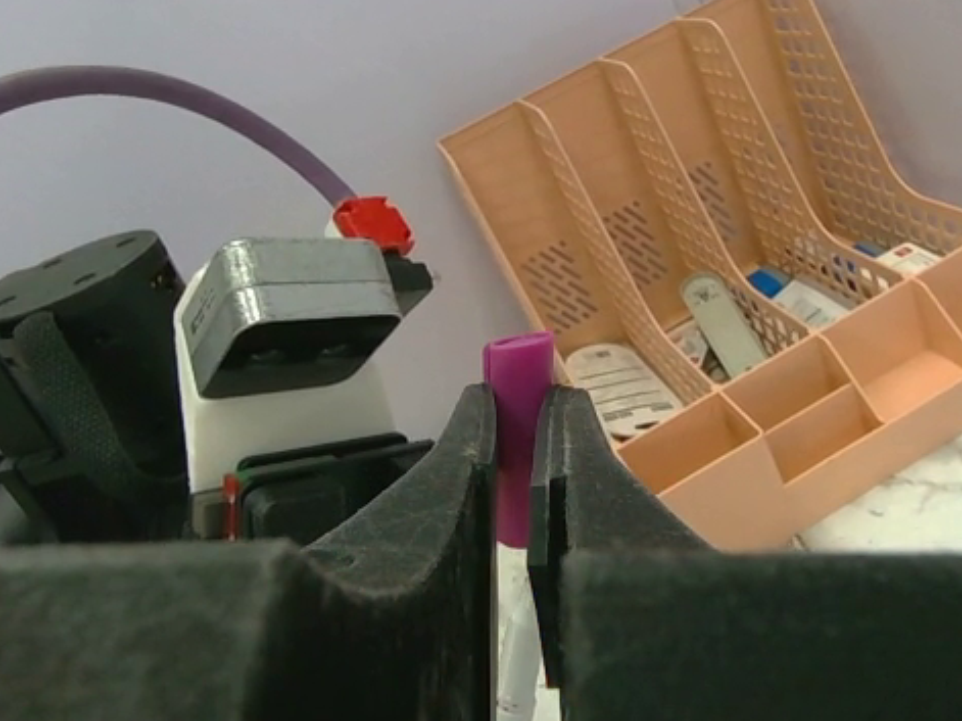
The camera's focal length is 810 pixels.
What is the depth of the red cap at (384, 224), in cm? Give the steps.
Real size ≈ 2.2 cm
Endpoints: (338, 208), (411, 233)
Apparent size = √((411 − 338)² + (233 − 208)²) = 77 px
Depth = focal length × real size ÷ apparent size = 810 × 2.2 ÷ 77 = 23.1 cm
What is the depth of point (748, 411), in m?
0.557
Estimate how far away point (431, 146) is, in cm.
72.7
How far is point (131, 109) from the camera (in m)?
0.617
